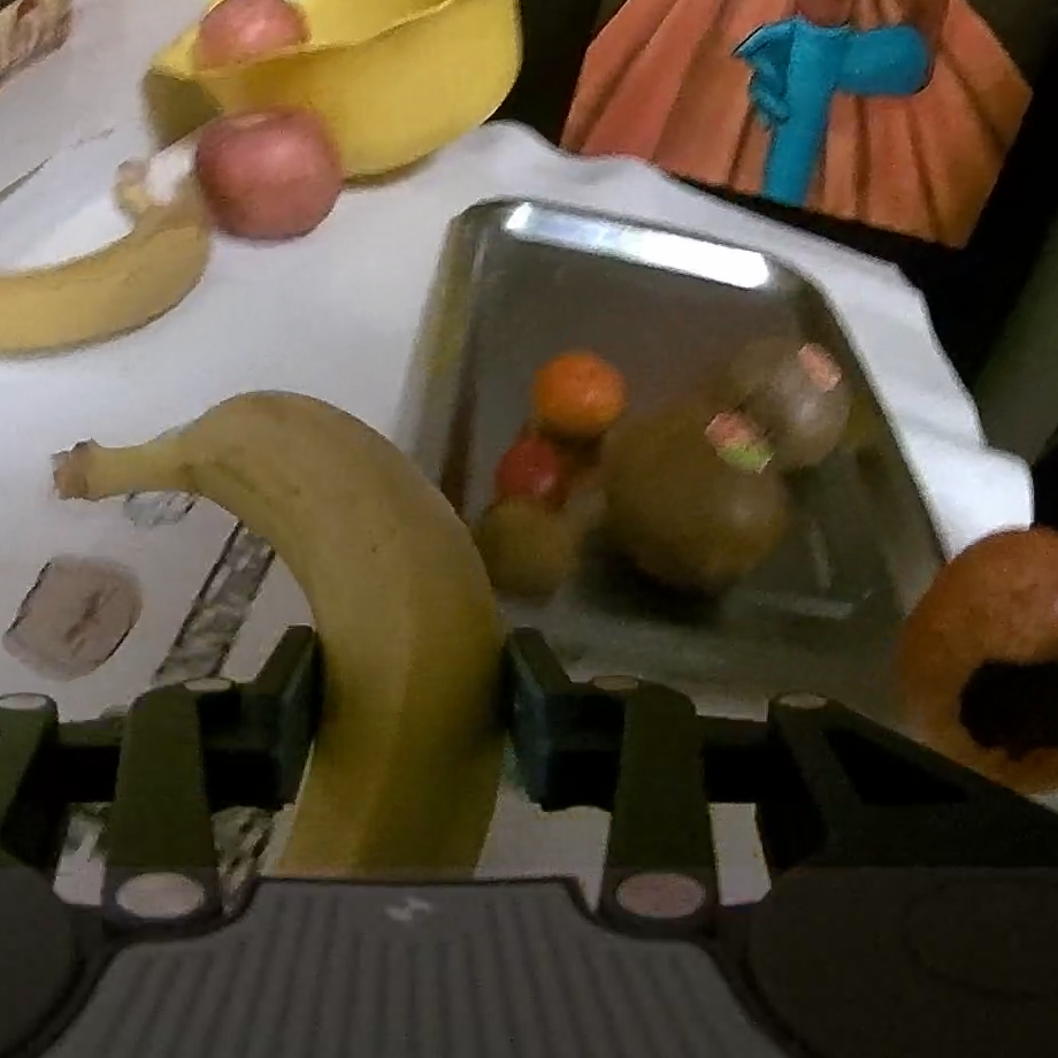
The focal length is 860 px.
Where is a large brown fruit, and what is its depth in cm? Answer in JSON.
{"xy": [694, 492], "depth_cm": 23.3}
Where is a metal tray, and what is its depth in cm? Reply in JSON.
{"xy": [534, 284], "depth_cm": 39.6}
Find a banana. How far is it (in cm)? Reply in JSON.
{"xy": [100, 294], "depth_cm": 29.0}
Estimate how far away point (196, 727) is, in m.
0.090
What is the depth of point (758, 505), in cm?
23.2
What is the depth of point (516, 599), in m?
0.228
